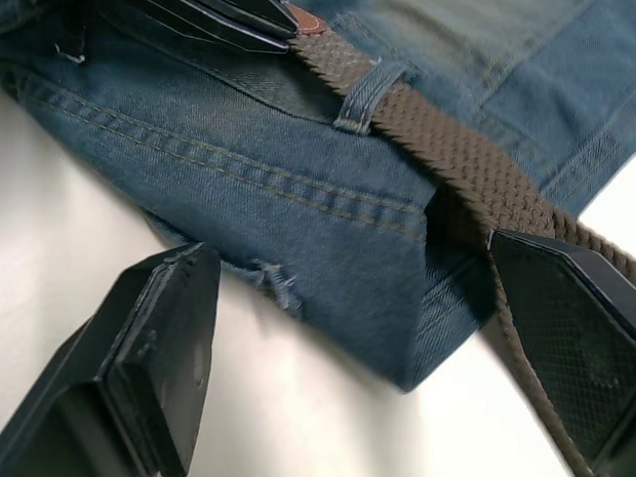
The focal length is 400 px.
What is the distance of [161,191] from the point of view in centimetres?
14.3

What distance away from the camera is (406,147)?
0.14m

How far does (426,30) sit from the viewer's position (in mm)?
211

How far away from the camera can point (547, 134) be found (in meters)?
0.18

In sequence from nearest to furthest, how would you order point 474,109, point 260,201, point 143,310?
point 143,310
point 260,201
point 474,109

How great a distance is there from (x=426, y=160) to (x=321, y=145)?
0.04 meters

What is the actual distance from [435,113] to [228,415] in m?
0.13

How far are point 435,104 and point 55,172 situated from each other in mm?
158

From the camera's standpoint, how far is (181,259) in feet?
0.26

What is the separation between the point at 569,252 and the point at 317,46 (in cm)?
13.3

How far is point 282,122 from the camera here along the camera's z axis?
5.91 inches

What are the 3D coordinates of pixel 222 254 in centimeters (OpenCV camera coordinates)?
(-3.3, 0.5, 14.0)

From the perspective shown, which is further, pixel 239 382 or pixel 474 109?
pixel 474 109

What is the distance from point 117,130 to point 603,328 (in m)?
0.16

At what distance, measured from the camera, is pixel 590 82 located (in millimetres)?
200

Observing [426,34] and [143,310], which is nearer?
[143,310]

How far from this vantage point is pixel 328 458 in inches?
4.48

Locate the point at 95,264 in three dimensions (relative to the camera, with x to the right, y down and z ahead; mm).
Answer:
(-75, 8, 134)

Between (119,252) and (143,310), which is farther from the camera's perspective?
(119,252)

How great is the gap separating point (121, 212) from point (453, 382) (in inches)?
4.97

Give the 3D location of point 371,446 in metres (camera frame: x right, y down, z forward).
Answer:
(0.015, 0.060, 0.116)

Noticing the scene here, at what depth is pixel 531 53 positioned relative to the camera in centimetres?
20.7

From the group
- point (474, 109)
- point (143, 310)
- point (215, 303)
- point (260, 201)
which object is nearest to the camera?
point (143, 310)
